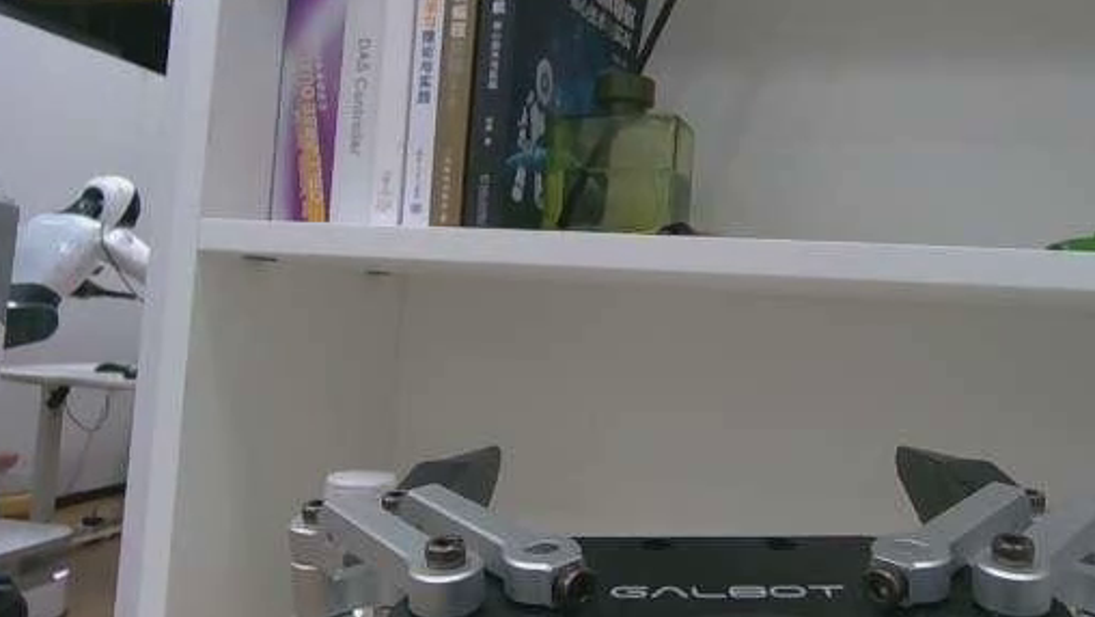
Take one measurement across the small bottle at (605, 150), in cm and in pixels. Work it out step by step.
True size: about 9.2 cm
Opposite edges: (550, 147), (689, 155)
Size in pixels = sqrt((689 - 550)^2 + (155 - 147)^2) = 139 px
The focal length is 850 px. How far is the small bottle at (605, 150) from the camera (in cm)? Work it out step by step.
Distance from the camera = focal length * true size / size in pixels = 850 * 9.2 / 139 = 56.3 cm
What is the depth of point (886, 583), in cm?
12.7
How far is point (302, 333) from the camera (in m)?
0.566
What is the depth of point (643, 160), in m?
0.532
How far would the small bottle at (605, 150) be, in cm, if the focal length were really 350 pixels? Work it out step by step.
Distance from the camera = focal length * true size / size in pixels = 350 * 9.2 / 139 = 23.2 cm
